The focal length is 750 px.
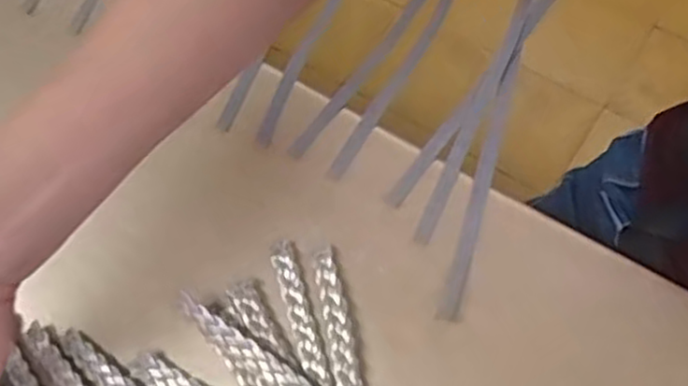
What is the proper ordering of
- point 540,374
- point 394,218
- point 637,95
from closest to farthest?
point 540,374
point 394,218
point 637,95

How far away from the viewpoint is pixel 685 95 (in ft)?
3.853

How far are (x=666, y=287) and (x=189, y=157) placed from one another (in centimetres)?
25.9

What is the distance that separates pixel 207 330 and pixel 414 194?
12.6 centimetres

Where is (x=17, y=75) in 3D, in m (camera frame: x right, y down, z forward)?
(-0.199, -0.072, 0.455)

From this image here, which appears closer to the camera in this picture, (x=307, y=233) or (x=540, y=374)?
(x=540, y=374)

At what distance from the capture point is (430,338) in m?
0.365

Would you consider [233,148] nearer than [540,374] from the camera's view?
No

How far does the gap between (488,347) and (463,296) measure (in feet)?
0.090

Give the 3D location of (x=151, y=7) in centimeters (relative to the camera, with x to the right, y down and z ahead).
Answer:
(-8.1, -7.8, 31.3)

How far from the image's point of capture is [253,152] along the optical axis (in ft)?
1.374

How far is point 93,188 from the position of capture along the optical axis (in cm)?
31.5

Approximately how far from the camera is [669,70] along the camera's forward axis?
1.199 m

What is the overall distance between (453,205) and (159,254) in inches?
6.20

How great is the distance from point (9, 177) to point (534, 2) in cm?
29.7

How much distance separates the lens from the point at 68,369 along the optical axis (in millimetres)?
367

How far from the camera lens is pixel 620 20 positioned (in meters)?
1.268

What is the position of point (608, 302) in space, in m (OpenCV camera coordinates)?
(0.129, 0.053, 0.368)

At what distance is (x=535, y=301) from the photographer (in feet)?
1.219

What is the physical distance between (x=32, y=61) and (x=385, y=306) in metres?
0.265

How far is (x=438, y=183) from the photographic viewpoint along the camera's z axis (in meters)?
0.400

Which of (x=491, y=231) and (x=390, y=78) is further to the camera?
(x=390, y=78)

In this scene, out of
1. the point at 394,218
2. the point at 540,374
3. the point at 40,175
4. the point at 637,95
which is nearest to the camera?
the point at 40,175
